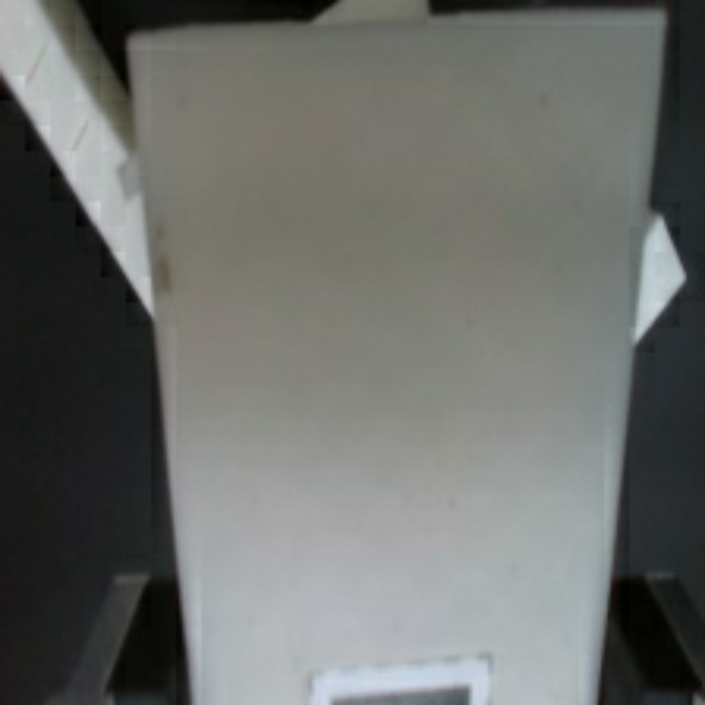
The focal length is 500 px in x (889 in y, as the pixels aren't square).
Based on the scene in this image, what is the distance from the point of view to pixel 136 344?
0.763ft

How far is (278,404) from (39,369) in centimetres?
22.0

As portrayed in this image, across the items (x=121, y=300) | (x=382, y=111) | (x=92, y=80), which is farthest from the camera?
(x=121, y=300)

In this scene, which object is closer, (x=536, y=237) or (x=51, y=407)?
(x=536, y=237)

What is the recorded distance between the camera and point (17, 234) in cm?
22.1

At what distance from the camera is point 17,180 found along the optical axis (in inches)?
8.51

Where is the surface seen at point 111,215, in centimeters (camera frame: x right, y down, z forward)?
(-9.8, -2.9, 19.9)

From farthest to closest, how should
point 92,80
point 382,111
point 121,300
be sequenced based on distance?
point 121,300 → point 92,80 → point 382,111

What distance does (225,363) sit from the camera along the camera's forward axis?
62mm

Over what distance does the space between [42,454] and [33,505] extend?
1.8 centimetres

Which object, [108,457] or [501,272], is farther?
[108,457]

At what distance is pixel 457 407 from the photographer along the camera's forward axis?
0.064 meters

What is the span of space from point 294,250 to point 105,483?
225 mm

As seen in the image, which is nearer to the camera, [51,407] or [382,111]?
[382,111]

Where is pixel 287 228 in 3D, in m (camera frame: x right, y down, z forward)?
(-0.008, -0.008, 0.060)

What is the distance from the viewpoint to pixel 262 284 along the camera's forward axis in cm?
6.1

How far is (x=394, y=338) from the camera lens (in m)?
0.062

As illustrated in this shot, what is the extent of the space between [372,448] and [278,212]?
0.021m

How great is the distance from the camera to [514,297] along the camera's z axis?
0.062 m

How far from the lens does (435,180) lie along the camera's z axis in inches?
2.33

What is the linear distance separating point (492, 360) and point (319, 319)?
2.2cm

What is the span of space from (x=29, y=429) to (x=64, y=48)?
112 mm

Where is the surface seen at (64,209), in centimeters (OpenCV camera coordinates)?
(-12.9, -3.4, 21.9)
